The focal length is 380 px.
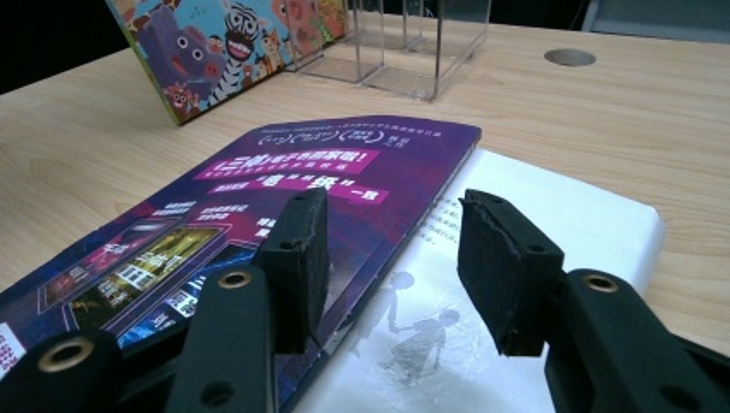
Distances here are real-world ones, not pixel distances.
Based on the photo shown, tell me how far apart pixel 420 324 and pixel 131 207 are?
20.2cm

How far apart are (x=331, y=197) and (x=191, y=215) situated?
77 mm

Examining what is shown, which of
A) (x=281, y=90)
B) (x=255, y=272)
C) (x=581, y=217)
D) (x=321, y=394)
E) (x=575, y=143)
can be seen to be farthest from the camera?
(x=281, y=90)

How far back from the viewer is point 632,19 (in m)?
1.464

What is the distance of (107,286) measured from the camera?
0.503 feet

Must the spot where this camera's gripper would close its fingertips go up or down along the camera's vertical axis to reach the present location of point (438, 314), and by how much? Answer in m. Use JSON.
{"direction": "down", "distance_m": 0.032}

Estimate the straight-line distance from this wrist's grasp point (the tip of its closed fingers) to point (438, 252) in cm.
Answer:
4.9

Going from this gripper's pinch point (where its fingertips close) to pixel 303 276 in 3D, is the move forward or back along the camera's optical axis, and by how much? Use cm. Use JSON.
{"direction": "back", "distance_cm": 3.8}

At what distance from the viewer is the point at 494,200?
0.096 metres

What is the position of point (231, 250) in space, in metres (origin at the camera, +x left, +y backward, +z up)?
(0.055, -0.156, -0.019)

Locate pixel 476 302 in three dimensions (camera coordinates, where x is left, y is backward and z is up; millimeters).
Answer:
(-28, -94, -24)

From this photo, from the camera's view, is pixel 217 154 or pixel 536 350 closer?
pixel 536 350

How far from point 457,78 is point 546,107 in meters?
0.094

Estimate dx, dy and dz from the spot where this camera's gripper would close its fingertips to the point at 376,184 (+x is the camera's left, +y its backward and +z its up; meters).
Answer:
(0.003, -0.066, 0.017)

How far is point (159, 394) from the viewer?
61 millimetres

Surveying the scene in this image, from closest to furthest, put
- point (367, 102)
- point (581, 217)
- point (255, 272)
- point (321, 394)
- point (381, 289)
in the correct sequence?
point (255, 272) < point (321, 394) < point (381, 289) < point (581, 217) < point (367, 102)

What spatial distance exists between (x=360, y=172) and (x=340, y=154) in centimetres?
2.5

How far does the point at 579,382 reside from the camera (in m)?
0.064

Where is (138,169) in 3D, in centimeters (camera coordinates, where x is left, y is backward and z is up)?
(17.6, -29.1, 2.9)

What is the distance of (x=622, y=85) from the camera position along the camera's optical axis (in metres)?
0.337

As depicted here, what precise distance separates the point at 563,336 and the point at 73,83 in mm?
559

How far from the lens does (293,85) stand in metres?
0.386

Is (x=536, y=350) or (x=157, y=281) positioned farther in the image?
(x=157, y=281)

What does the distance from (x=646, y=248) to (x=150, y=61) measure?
345 millimetres

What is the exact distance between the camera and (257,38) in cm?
37.2

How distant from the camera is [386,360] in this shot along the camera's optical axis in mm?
123

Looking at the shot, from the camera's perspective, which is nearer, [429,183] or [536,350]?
[536,350]
